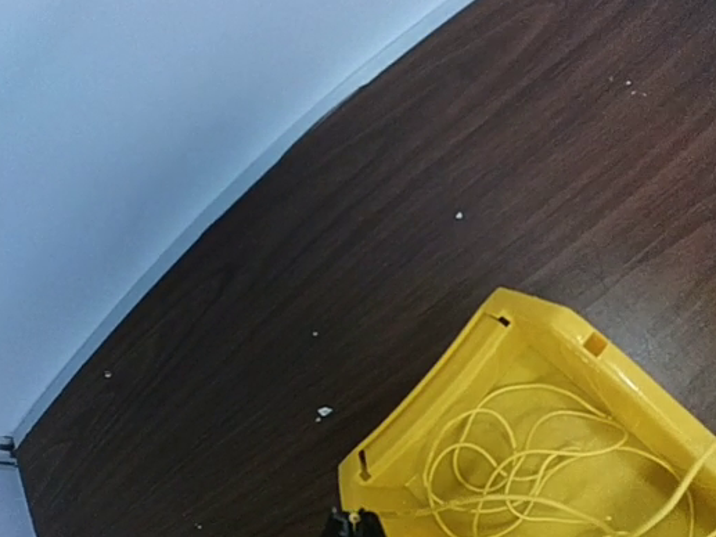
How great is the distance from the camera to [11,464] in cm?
42.2

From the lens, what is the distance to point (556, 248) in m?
0.238

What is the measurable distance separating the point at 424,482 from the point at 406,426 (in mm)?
43

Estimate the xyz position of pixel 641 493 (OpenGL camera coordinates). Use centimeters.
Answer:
(13.7, -10.5, -17.6)

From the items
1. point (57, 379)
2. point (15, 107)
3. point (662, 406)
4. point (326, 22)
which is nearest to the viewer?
point (662, 406)

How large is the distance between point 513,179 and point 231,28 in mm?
206

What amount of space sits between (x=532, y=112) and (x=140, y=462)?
37.3 cm

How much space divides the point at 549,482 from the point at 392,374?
0.103 metres

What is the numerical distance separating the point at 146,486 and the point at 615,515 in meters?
0.314

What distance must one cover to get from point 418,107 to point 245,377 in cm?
21.6

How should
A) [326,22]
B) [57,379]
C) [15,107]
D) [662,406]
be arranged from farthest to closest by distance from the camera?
[57,379] > [326,22] > [15,107] > [662,406]

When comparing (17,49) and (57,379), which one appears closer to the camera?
(17,49)

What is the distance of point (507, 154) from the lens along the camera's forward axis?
26.8 centimetres

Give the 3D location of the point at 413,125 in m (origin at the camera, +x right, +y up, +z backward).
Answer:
(0.037, 0.096, -0.303)

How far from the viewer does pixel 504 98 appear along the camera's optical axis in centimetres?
28.1

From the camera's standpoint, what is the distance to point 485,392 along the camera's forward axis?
8.48 inches

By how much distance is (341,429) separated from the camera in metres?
0.255

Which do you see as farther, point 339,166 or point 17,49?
point 339,166

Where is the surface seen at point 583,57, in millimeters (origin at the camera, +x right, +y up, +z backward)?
(150, 142, -265)

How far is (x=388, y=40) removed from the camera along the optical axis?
0.347 m

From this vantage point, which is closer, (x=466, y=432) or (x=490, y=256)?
(x=466, y=432)

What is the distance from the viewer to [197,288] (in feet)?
1.106

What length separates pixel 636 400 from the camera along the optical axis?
0.133m
